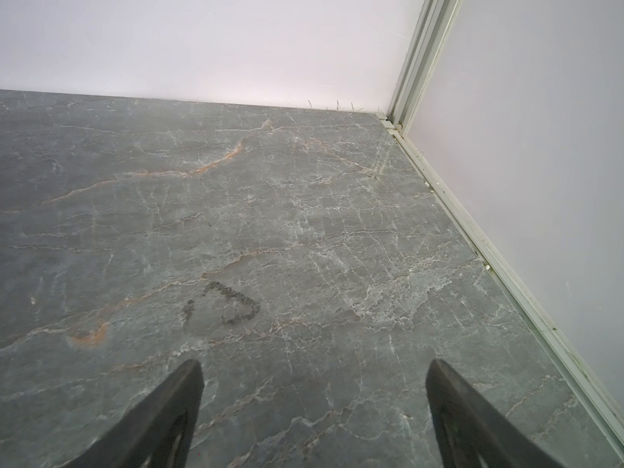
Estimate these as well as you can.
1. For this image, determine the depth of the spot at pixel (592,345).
Estimated at 24.1 cm.
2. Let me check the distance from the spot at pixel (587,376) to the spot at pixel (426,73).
About 40.1 cm apart.
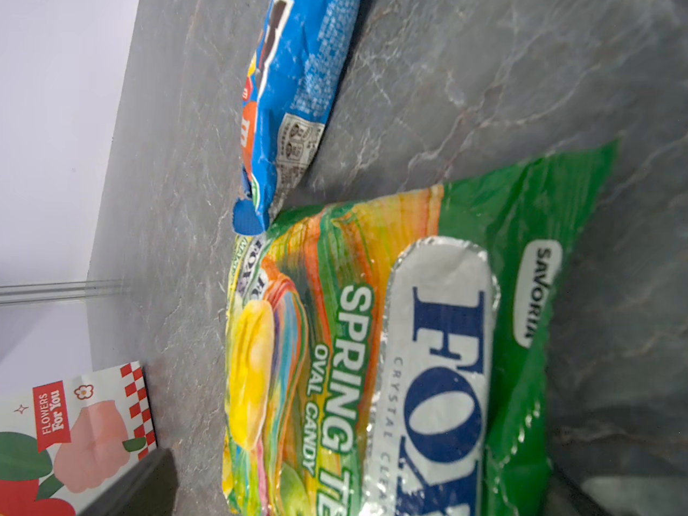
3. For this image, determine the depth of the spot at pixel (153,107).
Estimated at 35.6 cm.
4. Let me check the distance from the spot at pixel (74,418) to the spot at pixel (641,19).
About 46.8 cm apart.
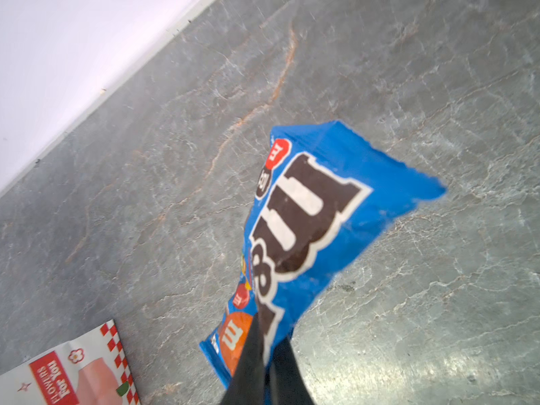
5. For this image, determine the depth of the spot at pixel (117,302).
Estimated at 34.3 cm.
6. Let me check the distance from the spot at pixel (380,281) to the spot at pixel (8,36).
About 49.5 cm apart.
